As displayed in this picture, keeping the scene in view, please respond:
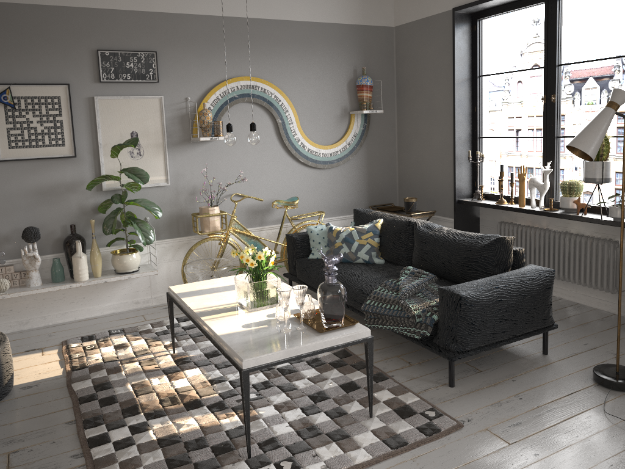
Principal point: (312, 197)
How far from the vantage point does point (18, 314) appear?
446 centimetres

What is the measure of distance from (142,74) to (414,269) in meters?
2.86

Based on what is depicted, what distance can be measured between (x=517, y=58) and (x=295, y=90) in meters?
41.2

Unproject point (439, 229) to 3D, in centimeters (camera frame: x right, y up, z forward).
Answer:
(97, -25, 412)

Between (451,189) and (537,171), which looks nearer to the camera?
(451,189)

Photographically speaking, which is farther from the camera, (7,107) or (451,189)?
(451,189)

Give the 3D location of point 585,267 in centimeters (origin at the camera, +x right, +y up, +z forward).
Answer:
(223, -57, 442)

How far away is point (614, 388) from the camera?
3.07 m

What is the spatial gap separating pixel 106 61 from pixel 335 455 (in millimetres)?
3629

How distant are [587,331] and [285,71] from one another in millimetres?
3505

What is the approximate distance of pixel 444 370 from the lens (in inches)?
135

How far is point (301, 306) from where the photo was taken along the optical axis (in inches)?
111

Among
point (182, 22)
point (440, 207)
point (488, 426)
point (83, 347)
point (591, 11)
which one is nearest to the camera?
point (488, 426)

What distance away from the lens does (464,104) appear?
525cm

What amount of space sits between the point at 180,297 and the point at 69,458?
3.64 feet

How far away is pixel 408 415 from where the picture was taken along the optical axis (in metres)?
2.88

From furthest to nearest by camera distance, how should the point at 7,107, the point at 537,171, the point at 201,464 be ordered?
the point at 537,171
the point at 7,107
the point at 201,464

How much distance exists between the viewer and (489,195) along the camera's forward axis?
523 cm

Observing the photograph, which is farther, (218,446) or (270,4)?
(270,4)

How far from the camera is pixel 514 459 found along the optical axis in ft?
8.20

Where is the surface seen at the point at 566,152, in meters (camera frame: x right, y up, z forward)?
(18.38, 3.22, 39.05)

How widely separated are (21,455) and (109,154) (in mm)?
2590

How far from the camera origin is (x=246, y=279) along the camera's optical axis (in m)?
3.32
